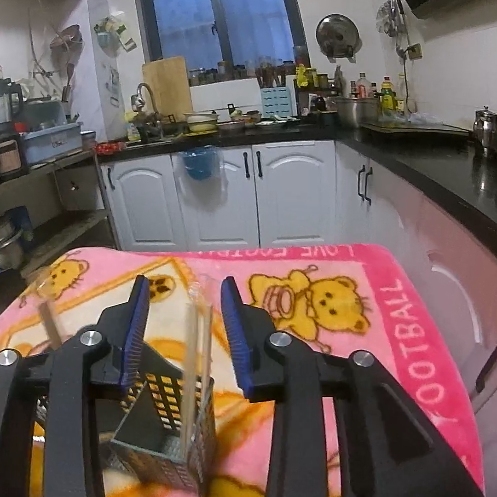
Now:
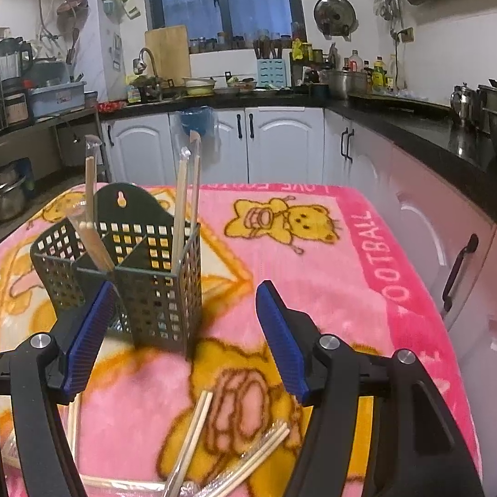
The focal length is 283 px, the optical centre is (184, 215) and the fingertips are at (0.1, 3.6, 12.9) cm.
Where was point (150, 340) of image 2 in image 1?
[159, 477]
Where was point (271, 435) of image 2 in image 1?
out of view
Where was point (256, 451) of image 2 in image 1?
out of view
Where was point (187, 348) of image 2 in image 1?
[200, 490]
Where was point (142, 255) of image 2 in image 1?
[147, 406]
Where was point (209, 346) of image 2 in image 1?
[224, 484]
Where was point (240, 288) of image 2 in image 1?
[260, 410]
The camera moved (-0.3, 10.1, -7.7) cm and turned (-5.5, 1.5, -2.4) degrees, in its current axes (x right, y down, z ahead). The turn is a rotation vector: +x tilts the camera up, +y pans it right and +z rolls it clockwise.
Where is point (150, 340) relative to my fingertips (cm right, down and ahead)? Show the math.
Same point in image 1: (159, 477)
Lens distortion: too large to triangulate
Depth ≈ 27.8 cm
Right of the camera ≈ -3.6 cm
Down from the camera ≈ 13.3 cm
Offset = (right, down, depth) - fingertips = (-3.6, 13.3, 27.8) - (0.1, 3.6, 12.9) = (-3.7, 9.7, 14.9) cm
Is that point where the fingertips would close? no
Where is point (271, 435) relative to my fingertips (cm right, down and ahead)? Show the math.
Same point in image 1: out of view, so can't triangulate
Depth ≈ 16.9 cm
Right of the camera ≈ 7.1 cm
Down from the camera ≈ 17.8 cm
Offset = (right, down, depth) - fingertips = (7.1, 17.8, 16.9) - (0.1, 3.6, 12.9) = (7.0, 14.2, 4.0) cm
Is that point where the fingertips would close? no
